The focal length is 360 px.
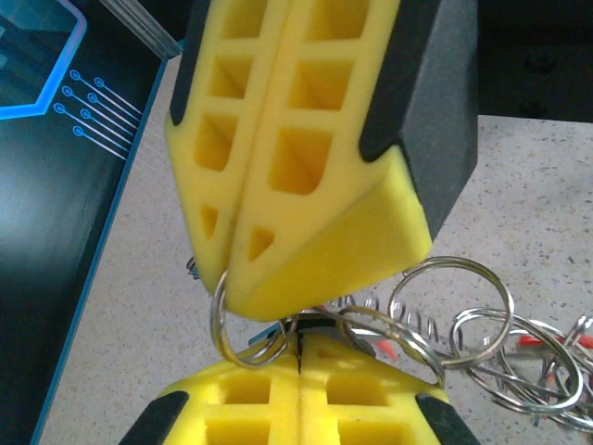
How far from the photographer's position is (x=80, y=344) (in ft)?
1.684

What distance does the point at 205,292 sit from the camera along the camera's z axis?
1.414 feet

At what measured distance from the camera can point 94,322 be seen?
20.30 inches

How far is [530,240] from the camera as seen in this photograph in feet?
0.917

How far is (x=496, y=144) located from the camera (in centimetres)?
32.4

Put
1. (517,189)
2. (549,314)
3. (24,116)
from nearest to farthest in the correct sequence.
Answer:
(549,314) < (517,189) < (24,116)

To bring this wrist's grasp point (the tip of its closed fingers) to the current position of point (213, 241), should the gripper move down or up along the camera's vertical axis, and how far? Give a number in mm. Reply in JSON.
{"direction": "up", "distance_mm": 31}

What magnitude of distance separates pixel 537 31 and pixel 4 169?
0.647m

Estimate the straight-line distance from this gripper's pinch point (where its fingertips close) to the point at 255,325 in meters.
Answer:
0.296

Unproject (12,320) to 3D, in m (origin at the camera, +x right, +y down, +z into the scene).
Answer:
(-0.400, 0.138, 0.503)

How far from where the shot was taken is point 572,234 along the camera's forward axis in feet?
0.877

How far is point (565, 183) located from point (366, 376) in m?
0.299

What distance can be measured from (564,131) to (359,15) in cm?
32.7

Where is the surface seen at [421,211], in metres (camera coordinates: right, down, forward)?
(0.021, -0.002, 0.060)

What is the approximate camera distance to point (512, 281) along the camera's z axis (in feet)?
0.900

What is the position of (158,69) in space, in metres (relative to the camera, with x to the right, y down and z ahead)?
(-0.297, -0.330, 0.774)

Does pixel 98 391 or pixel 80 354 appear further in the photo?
pixel 80 354

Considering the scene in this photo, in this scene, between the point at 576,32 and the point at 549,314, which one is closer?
the point at 576,32

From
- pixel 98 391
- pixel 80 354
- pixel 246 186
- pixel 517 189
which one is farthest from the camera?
pixel 80 354

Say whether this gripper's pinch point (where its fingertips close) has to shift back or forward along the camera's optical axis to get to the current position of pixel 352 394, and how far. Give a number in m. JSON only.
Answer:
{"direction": "back", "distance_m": 0.021}

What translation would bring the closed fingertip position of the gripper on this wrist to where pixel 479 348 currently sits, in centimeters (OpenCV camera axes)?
(13.5, 6.0, 17.4)

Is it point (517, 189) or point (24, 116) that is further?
point (24, 116)

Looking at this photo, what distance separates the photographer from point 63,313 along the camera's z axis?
0.560 meters

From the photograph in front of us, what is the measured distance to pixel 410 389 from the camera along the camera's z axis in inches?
2.53

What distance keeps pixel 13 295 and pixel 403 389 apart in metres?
0.616

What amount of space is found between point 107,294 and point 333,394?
54.5 centimetres

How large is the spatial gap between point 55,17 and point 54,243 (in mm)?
382
